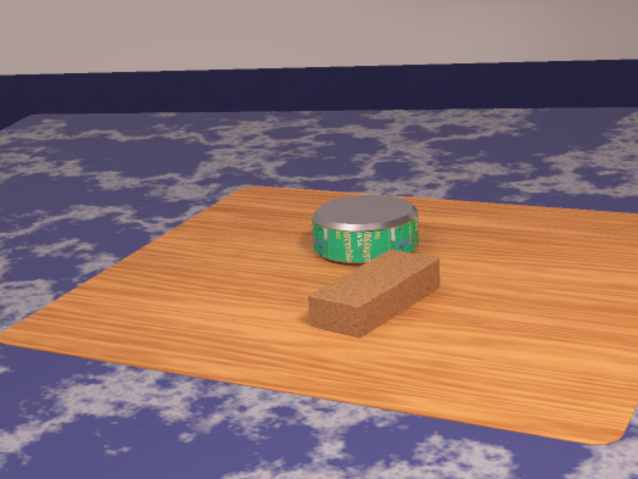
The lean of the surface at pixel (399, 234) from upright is 0 deg.
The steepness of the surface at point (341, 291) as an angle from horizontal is 0 deg.
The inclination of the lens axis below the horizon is 19 deg.
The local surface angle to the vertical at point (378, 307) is 0 deg.
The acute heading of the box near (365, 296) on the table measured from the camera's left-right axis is 54 deg.
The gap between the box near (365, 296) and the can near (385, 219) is 2.7 cm.
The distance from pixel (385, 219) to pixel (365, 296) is 13.2 cm.
